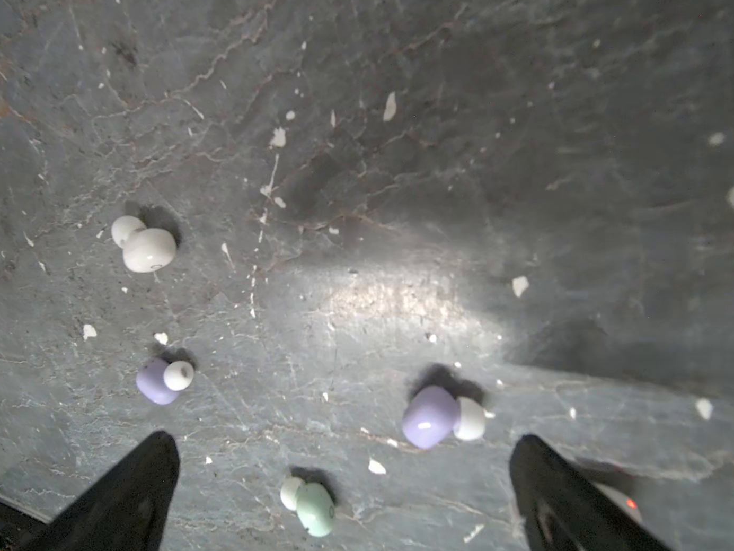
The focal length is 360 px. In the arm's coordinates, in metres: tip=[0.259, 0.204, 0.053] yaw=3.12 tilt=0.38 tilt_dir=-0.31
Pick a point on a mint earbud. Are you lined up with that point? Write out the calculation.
Mint earbud: pixel (314, 506)
Going straight down, the gripper lands at: (383, 354)
Gap right in the image: about -0.025 m
Gap up in the image: about -0.075 m
Image right, in the arm's axes = (cos(yaw), sin(yaw)) = (cos(3.12), sin(3.12)) = (-1.000, 0.022)
Image up, in the arm's axes = (-sin(yaw), cos(yaw)) = (-0.022, -1.000)
Move = gap right * image right + gap up * image up = -0.025 * (-1.000, 0.022) + (-0.075) * (-0.022, -1.000) = (0.027, 0.074) m
Target = tip + move = (0.259, 0.204) + (0.027, 0.074) = (0.286, 0.278) m
Distance to move = sqrt(0.027^2 + 0.074^2) = 0.079 m
Lined up (within 0.02 m)? 0.079 >= 0.02, so no
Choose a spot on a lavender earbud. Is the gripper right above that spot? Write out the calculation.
Lavender earbud: pixel (436, 417)
Going straight down, the gripper lands at: (383, 354)
Gap right in the image: about 0.022 m
Gap up in the image: about -0.012 m
Image right, in the arm's axes = (cos(yaw), sin(yaw)) = (cos(3.12), sin(3.12)) = (-1.000, 0.022)
Image up, in the arm's axes = (-sin(yaw), cos(yaw)) = (-0.022, -1.000)
Move = gap right * image right + gap up * image up = 0.022 * (-1.000, 0.022) + (-0.012) * (-0.022, -1.000) = (-0.022, 0.012) m
Target = tip + move = (0.259, 0.204) + (-0.022, 0.012) = (0.237, 0.216) m
Distance to move = sqrt((-0.022)^2 + 0.012^2) = 0.025 m
Lined up (within 0.02 m)? 0.025 >= 0.02, so no
